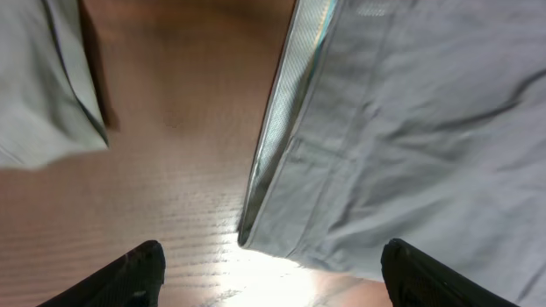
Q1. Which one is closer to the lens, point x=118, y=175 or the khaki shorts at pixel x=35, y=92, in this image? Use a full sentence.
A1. Comparing how far point x=118, y=175 and the khaki shorts at pixel x=35, y=92 are from the camera, the nearer is the khaki shorts at pixel x=35, y=92.

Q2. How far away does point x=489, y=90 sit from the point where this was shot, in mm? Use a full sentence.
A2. Relative to the camera, point x=489, y=90 sits at a depth of 225 mm.

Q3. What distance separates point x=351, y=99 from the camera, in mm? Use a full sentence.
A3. From where the picture was taken, point x=351, y=99 is about 206 mm away.

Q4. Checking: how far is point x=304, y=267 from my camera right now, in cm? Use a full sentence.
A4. Point x=304, y=267 appears at a camera distance of 23 cm.

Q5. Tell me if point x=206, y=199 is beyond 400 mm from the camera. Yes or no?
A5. No

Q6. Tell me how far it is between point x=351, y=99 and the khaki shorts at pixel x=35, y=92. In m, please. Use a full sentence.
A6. Point x=351, y=99 and the khaki shorts at pixel x=35, y=92 are 0.19 m apart.

